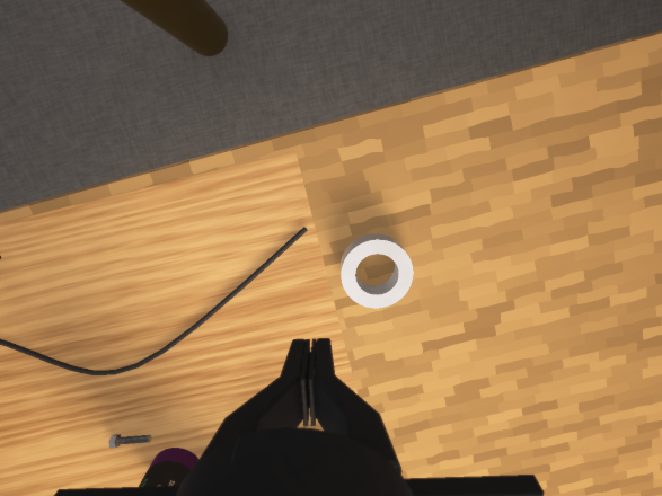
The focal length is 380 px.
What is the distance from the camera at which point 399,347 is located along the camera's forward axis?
12.57 inches

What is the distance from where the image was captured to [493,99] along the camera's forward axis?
0.879 feet

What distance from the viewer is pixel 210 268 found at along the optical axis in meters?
0.300

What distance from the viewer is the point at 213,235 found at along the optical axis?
0.293 meters

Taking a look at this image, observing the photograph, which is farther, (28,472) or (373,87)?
(373,87)

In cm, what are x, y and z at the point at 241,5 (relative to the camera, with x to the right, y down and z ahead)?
(-18.9, -51.9, 81.5)

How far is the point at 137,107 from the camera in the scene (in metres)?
0.870

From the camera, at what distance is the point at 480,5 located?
32.06 inches

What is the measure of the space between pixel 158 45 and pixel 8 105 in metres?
0.368

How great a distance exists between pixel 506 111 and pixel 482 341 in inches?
7.14

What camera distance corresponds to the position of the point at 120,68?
2.783 feet

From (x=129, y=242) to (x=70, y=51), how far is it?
2.637ft

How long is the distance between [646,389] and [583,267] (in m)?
0.133

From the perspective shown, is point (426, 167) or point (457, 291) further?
point (457, 291)

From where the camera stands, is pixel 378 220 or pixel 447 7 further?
pixel 447 7

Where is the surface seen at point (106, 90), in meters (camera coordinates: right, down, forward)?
(-0.499, -0.350, 0.860)

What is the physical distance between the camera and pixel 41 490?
355 mm
